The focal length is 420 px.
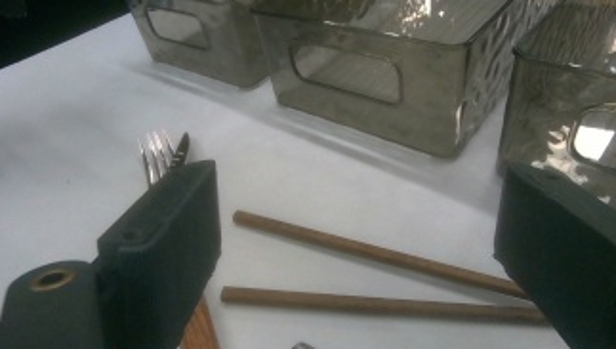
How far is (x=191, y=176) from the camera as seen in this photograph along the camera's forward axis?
0.09 m

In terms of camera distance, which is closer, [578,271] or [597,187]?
[578,271]

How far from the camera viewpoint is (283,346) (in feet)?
0.60

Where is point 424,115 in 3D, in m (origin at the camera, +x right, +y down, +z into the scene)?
(0.067, -0.034, 0.235)

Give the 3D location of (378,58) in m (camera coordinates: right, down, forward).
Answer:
(0.040, -0.066, 0.231)

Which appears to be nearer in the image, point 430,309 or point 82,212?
point 430,309

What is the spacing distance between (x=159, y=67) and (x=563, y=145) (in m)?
0.36

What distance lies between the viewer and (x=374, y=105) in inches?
10.07

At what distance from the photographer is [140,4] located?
370 millimetres

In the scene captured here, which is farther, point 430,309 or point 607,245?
point 430,309

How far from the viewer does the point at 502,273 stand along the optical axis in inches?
7.49

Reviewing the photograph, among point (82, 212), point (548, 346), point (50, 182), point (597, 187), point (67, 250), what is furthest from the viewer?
point (50, 182)

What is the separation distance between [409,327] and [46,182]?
26.7cm

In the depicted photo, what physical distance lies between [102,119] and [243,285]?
0.749 feet

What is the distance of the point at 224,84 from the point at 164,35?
7.7 centimetres

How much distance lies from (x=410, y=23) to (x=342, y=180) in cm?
21.6

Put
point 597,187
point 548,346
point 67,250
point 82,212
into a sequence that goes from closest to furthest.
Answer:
point 548,346 < point 597,187 < point 67,250 < point 82,212

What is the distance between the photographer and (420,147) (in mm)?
253

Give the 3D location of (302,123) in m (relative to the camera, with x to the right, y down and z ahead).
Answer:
(-0.004, -0.038, 0.303)

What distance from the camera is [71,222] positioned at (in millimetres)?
265

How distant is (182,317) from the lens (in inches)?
2.98

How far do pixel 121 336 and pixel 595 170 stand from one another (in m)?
0.20

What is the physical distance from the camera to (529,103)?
0.19 metres
